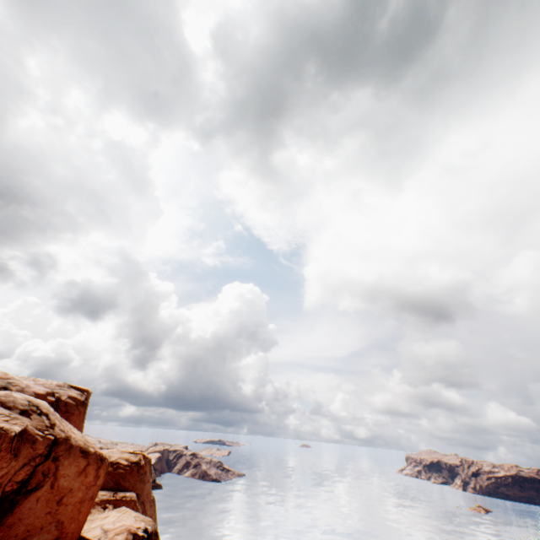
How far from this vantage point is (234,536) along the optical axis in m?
68.2

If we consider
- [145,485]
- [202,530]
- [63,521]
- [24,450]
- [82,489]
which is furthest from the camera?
[202,530]

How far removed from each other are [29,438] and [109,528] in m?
13.7

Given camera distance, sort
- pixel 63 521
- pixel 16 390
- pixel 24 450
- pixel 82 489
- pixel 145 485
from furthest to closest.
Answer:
pixel 145 485, pixel 16 390, pixel 82 489, pixel 63 521, pixel 24 450

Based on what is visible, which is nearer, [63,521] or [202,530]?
[63,521]

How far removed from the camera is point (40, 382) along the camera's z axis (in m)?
32.8

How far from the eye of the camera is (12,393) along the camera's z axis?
25.0 metres

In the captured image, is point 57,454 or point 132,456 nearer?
point 57,454

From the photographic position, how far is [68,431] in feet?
87.4

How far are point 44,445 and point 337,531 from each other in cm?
8925

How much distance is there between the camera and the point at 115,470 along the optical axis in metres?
41.7

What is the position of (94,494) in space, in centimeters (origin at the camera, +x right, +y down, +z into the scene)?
(-1753, 2251, 2703)

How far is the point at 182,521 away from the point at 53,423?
73.5 m

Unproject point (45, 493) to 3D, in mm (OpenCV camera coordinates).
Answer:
(-19129, 18985, 22969)

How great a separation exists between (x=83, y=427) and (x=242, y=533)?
60187 millimetres

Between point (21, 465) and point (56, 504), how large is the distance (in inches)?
227

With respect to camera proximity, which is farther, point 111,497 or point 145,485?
point 145,485

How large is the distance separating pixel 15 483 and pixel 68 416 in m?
12.3

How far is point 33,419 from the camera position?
24.0 m

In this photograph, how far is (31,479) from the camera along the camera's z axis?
22375 millimetres

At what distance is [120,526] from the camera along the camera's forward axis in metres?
27.4

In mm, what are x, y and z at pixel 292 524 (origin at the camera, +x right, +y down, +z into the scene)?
(6568, 74727, 79312)

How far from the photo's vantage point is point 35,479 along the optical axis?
74.0 feet
